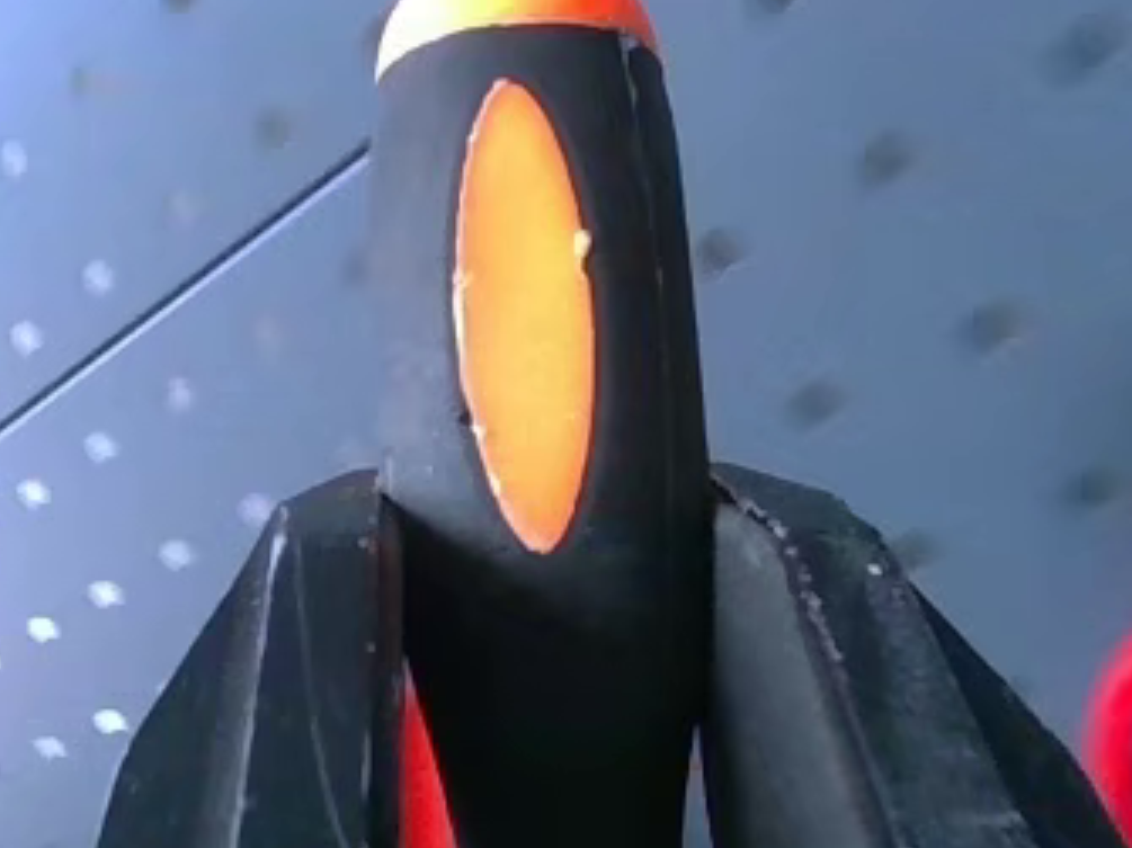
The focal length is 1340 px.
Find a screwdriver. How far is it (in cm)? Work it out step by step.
Location: (525, 461)
Opposite edges: (403, 545), (710, 526)
Apparent size = √((710 − 403)² + (545 − 526)²) = 308 px
Actual size ≈ 2.0 cm
Distance from the camera = focal length × actual size ÷ apparent size = 1340 × 2.0 ÷ 308 = 8.7 cm
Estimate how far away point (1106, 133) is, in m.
0.146
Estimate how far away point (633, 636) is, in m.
0.086
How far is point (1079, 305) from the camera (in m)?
0.155
